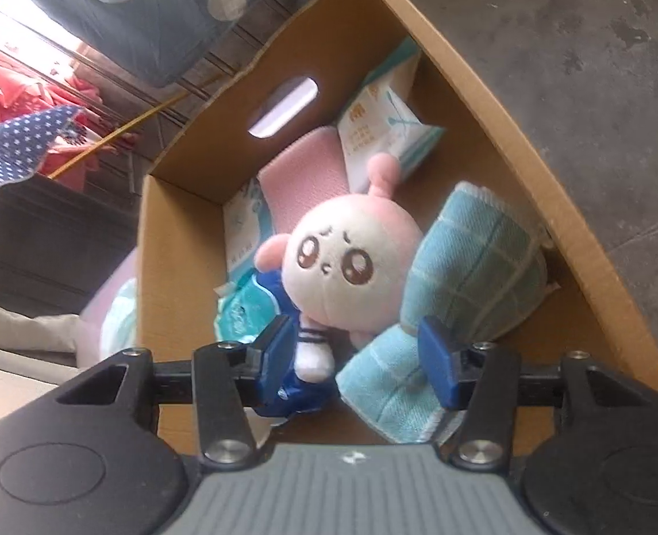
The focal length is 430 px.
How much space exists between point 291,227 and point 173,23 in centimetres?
116.1

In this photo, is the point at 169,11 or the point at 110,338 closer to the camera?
the point at 110,338

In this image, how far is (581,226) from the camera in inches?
4.64

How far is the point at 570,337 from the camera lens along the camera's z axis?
0.207m

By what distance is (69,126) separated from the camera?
1348mm

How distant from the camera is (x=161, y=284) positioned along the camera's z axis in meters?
0.334

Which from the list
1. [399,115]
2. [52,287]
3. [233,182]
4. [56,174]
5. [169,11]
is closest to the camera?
[399,115]

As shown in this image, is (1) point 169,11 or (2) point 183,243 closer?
(2) point 183,243

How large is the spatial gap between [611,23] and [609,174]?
35.1cm

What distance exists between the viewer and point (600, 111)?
619mm

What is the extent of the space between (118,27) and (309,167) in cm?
118.2

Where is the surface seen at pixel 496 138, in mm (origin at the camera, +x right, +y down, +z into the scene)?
(62, -48, 147)

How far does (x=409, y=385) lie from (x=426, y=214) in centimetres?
13.0

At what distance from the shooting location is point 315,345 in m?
0.270

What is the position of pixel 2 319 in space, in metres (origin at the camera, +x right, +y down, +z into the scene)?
(-0.603, 0.113, 0.619)

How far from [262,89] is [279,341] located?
0.292 m

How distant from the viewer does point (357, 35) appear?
31.2cm

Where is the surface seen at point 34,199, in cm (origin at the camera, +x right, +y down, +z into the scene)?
(-70.3, -14.1, 83.8)

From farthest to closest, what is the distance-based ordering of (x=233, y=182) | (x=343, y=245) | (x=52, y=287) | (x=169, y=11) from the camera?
(x=169, y=11)
(x=52, y=287)
(x=233, y=182)
(x=343, y=245)

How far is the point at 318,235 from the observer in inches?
9.92

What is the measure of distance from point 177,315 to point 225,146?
6.43 inches

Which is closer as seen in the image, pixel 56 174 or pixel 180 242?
pixel 180 242

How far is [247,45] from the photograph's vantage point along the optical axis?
1.345 m
